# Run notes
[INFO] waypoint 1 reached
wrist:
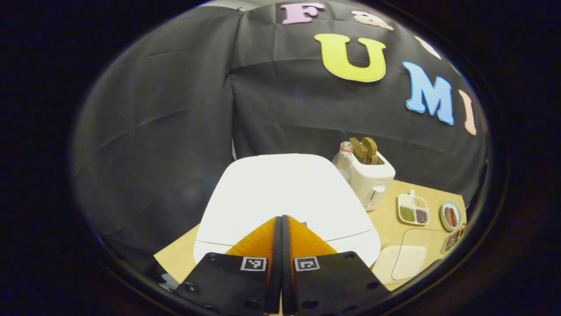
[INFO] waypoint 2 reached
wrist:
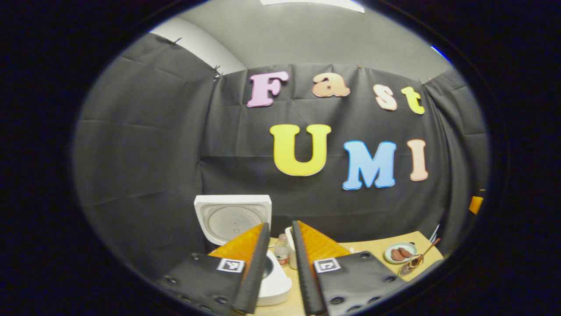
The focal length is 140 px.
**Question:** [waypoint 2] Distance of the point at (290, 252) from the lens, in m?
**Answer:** Around 0.481 m.

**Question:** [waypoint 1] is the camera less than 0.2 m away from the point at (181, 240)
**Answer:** nope

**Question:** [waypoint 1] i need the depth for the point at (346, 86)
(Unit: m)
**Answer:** About 0.511 m from the camera.

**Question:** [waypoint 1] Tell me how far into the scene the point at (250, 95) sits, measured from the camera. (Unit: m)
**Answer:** Looks like 0.704 m.

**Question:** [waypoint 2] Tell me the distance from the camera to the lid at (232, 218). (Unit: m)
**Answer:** That's 0.436 m.

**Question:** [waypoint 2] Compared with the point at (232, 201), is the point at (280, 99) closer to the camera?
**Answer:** nope

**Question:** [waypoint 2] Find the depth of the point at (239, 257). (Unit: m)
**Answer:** I'd estimate 0.081 m.

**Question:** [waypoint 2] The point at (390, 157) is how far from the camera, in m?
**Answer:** Estimated at 0.667 m.

